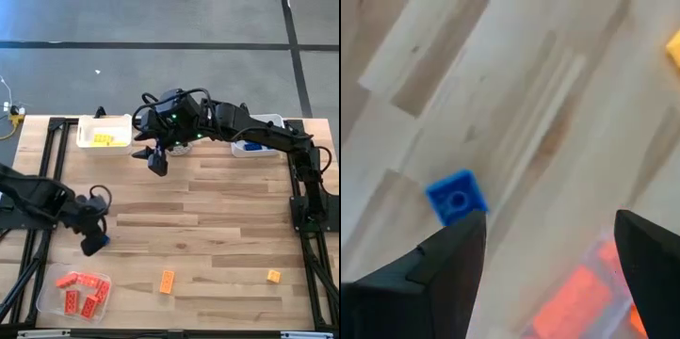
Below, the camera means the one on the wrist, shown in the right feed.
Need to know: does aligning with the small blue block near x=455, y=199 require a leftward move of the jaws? Yep
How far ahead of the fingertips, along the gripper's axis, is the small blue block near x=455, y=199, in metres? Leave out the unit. 0.097
